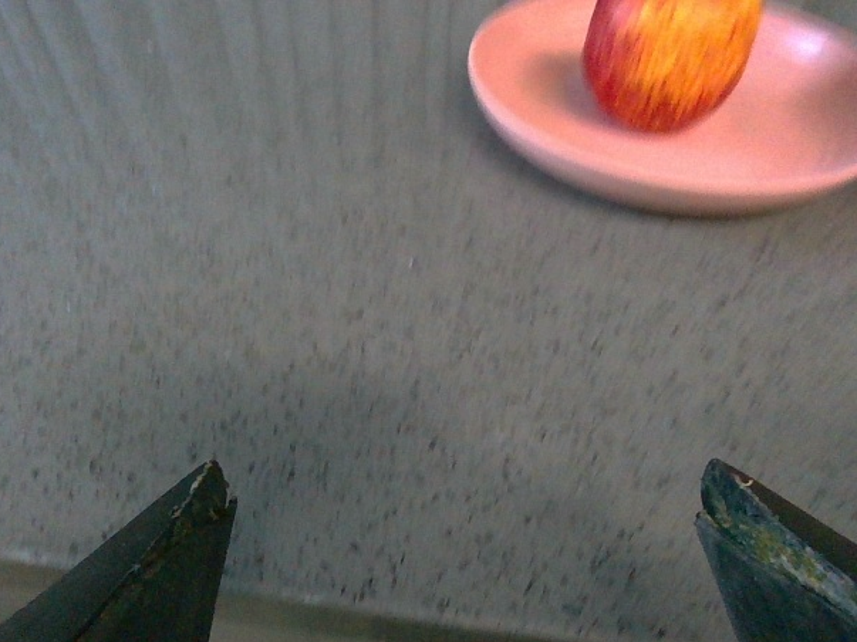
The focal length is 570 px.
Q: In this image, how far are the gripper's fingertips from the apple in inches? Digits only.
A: 8.9
